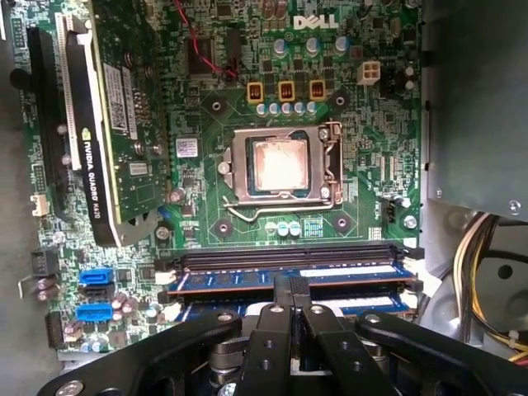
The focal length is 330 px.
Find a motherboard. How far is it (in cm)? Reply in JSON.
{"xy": [211, 125], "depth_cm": 19.9}
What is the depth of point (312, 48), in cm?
18.6
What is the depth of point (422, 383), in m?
0.093
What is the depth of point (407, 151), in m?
0.201
